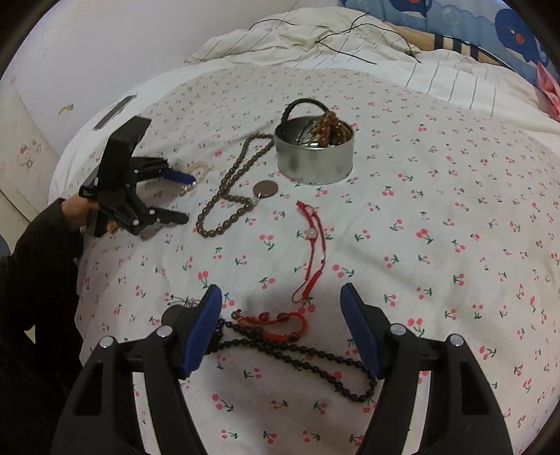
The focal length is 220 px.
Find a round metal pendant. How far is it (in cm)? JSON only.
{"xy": [265, 188], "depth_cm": 21.3}
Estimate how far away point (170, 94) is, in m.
0.392
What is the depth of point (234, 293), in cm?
16.8
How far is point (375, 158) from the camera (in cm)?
21.2
